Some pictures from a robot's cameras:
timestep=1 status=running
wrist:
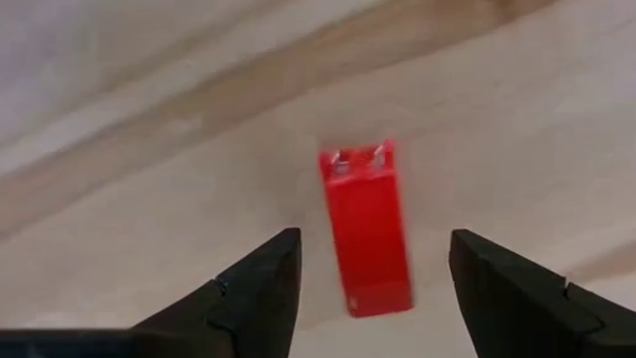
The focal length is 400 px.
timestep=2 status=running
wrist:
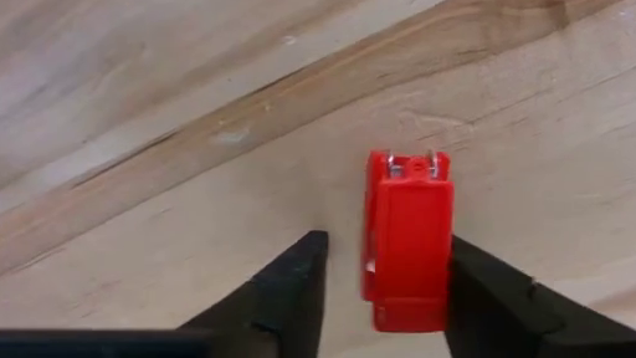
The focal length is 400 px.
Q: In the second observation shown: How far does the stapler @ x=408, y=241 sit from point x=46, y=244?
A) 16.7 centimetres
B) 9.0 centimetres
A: B
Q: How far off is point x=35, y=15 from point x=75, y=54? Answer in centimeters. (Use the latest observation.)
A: 0.9 centimetres
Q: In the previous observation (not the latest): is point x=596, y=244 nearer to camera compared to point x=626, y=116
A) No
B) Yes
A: A
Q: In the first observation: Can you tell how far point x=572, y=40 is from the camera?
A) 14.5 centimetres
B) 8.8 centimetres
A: B
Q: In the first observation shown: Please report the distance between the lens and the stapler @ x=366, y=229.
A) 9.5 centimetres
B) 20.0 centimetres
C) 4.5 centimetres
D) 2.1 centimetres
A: A
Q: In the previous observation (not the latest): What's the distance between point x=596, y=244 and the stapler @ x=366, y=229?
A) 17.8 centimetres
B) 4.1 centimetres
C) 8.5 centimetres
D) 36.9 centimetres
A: C
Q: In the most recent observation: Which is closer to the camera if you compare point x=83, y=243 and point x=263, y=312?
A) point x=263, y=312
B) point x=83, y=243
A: A
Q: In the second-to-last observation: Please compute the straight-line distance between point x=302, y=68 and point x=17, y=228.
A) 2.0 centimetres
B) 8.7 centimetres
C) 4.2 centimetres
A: B
